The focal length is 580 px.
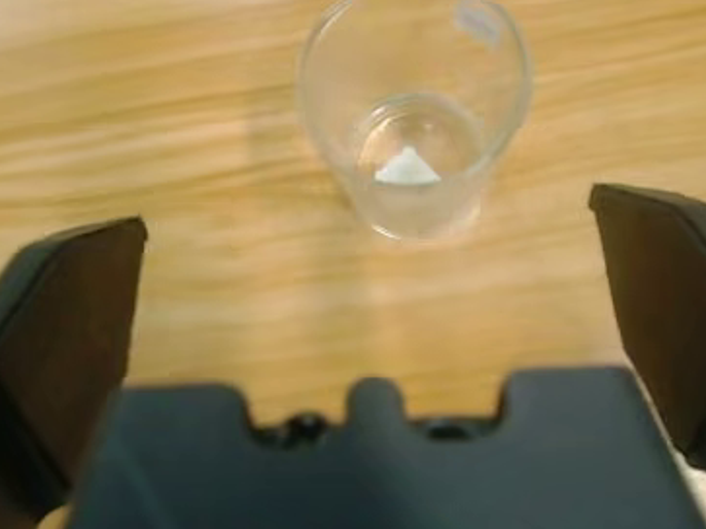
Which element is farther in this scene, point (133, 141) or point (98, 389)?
point (133, 141)

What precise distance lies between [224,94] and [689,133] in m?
0.206

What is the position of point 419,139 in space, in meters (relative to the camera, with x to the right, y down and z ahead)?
(0.029, -0.055, 0.252)

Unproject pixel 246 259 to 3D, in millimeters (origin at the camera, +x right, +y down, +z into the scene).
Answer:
(-47, -2, 255)

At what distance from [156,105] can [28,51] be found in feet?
0.251

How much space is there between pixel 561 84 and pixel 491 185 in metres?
0.056

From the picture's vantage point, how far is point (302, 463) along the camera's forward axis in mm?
52

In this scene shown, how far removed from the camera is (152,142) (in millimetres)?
272

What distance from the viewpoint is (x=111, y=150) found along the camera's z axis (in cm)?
27.4

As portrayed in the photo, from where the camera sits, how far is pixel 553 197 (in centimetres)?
24.2

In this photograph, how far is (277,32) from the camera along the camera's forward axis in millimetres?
274

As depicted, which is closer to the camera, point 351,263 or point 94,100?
point 351,263

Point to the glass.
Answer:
(415, 105)

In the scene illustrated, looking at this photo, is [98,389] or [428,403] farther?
[428,403]

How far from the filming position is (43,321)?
0.087m

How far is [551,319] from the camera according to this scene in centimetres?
23.3

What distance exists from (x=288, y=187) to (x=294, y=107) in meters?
0.039

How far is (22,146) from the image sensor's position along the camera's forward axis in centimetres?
28.0
